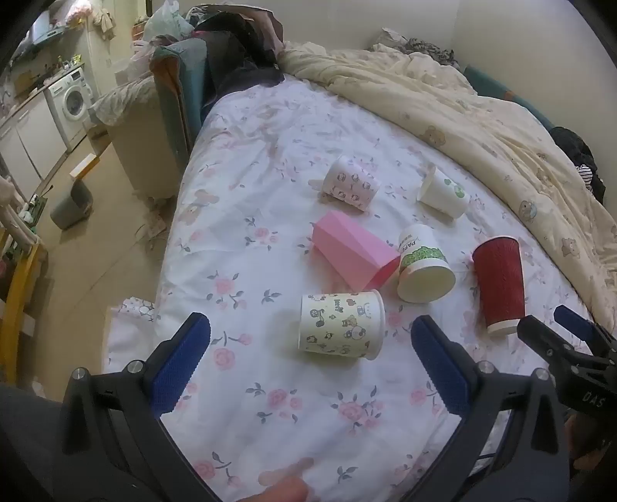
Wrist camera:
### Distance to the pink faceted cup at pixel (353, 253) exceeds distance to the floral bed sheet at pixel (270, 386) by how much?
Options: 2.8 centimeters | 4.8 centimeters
4.8 centimeters

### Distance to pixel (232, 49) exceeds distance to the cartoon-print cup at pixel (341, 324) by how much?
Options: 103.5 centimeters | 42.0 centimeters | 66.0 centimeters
42.0 centimeters

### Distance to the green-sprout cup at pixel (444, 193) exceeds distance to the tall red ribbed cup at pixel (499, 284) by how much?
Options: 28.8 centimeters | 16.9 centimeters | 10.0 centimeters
10.0 centimeters

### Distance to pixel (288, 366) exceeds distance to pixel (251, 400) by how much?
3.0 centimeters

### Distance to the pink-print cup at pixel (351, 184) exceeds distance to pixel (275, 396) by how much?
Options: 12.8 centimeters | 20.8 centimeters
12.8 centimeters

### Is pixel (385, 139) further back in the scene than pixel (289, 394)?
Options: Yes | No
Yes

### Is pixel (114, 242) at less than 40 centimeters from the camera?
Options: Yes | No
No

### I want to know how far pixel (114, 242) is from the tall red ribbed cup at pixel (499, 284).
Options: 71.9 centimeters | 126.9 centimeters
126.9 centimeters

